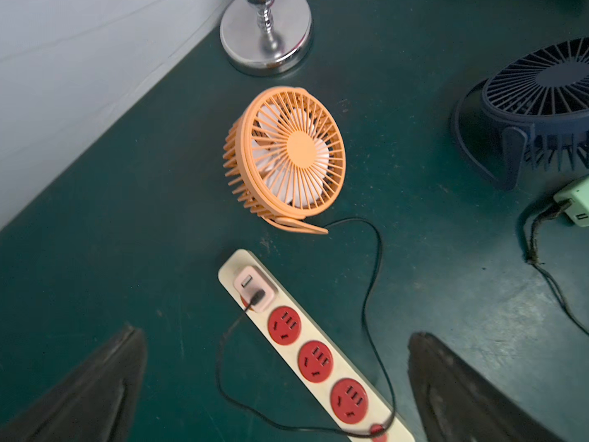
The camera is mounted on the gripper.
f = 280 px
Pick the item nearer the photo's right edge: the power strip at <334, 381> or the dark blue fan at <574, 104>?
The dark blue fan.
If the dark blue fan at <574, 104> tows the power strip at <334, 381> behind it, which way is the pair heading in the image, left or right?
Right.
